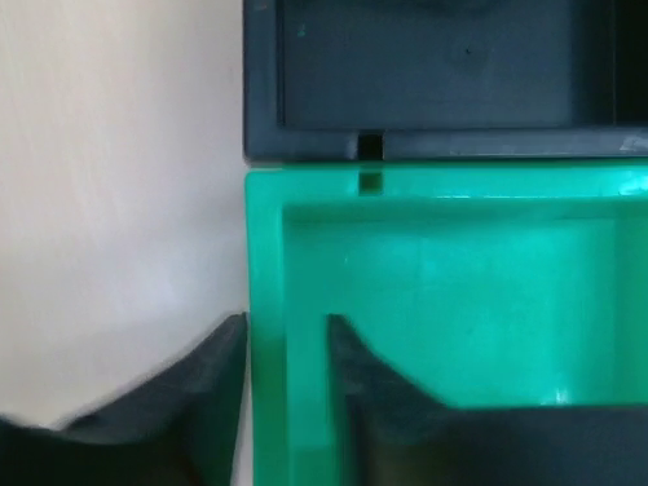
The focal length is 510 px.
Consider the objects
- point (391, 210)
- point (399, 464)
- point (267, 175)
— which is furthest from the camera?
point (391, 210)

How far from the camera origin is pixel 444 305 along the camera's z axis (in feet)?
0.744

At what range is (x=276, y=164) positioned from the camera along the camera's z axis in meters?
0.160

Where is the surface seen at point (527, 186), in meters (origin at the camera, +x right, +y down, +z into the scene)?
(0.062, -0.017, 0.157)

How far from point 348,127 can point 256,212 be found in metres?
0.089

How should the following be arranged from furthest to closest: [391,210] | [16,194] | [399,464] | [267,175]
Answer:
[16,194] > [391,210] > [267,175] > [399,464]

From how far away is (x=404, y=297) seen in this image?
22.5cm

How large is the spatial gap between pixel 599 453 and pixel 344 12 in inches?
8.94

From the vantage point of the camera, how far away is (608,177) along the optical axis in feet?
0.516

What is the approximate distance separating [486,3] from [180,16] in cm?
13.6

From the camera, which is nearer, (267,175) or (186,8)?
(267,175)

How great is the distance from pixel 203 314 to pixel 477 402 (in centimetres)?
12.8

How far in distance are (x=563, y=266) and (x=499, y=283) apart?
0.030 m

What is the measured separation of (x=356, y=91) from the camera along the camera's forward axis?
0.226m

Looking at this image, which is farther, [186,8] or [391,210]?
[186,8]

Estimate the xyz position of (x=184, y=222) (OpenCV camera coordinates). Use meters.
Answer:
(-0.061, -0.009, 0.219)

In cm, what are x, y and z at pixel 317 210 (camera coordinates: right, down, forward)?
(-0.2, -1.1, 17.5)

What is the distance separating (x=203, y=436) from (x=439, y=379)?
180 mm

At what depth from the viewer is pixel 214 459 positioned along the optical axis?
0.061m

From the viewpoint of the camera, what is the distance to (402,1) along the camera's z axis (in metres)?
0.230

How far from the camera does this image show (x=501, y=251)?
228mm

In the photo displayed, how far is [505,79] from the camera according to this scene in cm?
23.2

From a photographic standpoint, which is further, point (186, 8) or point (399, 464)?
point (186, 8)
